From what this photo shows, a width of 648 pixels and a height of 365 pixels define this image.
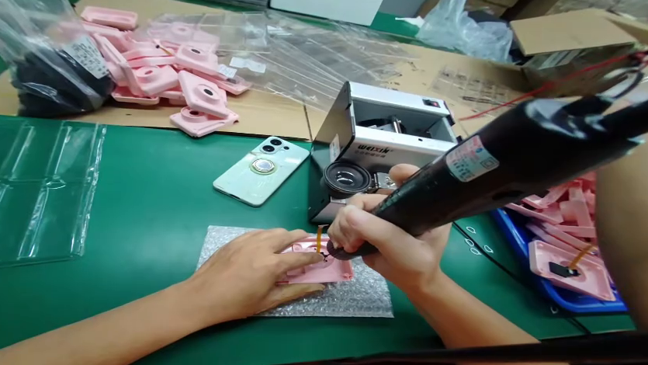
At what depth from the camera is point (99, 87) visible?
324 mm

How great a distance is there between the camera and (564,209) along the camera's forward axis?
0.429m

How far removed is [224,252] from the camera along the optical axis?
0.217 m

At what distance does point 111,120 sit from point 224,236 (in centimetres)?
30.5

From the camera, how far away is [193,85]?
0.347m

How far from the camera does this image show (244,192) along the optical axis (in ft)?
1.028

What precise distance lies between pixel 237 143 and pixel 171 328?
0.324 meters

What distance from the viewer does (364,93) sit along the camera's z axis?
29.9 cm

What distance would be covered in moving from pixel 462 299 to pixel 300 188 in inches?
9.59

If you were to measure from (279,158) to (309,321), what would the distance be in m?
0.285

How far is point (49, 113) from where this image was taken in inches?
12.09

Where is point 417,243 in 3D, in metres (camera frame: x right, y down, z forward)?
(0.057, 0.051, 0.155)

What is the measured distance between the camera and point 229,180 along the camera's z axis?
1.048 feet

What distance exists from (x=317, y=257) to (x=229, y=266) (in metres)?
0.099

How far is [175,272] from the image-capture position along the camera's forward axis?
0.730 ft

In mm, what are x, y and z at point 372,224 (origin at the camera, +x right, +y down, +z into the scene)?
(29, 35, 150)

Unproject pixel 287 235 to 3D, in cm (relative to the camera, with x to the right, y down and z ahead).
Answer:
(-3.9, 7.7, 25.3)

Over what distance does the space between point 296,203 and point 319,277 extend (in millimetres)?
135
